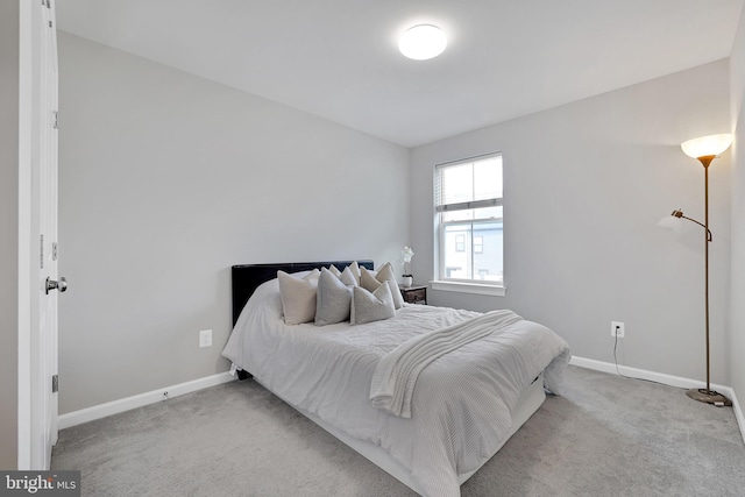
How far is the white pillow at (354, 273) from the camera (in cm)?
306.5
